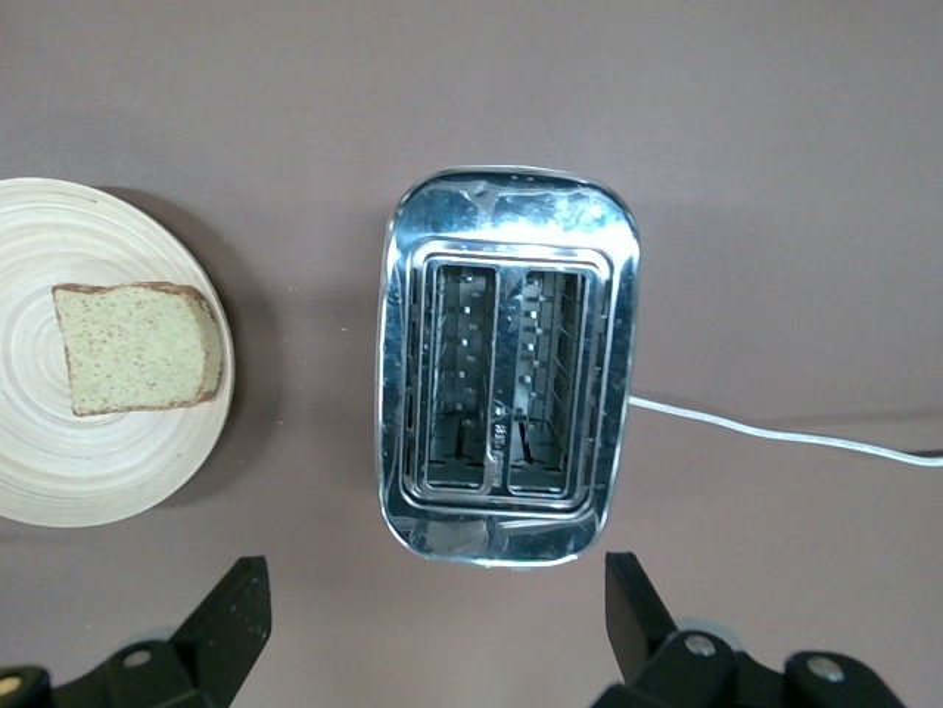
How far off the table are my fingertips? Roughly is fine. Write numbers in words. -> thirty-six centimetres
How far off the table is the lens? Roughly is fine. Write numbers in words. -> fifty-one centimetres
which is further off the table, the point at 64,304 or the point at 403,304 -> the point at 403,304
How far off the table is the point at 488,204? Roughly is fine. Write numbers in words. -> eighteen centimetres
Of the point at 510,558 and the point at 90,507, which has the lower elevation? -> the point at 90,507
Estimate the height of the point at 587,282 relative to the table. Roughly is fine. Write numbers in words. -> eighteen centimetres
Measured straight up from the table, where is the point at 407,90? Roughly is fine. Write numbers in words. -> zero centimetres
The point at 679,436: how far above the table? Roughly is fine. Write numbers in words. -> zero centimetres
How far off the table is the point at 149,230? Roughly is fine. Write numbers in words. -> four centimetres
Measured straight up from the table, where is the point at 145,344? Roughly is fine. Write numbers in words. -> four centimetres
